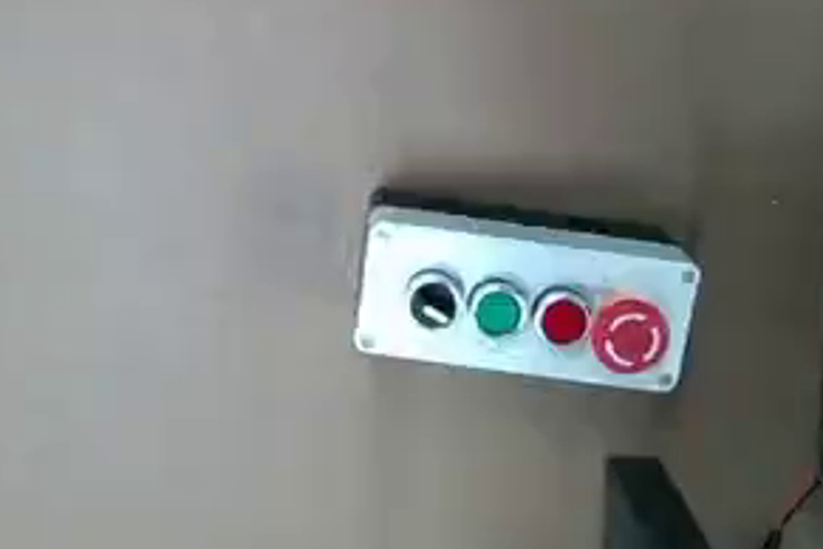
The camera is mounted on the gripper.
Q: A sideways reach starts at the green button located at column 496, row 307 and ends at the red button located at column 629, row 326. Which image direction is that, right or left?
A. left B. right
A: B.
Q: If the red button located at column 629, row 326 gets towed away from the middle of the image, which side goes first, right or left?
A. left B. right
A: B.
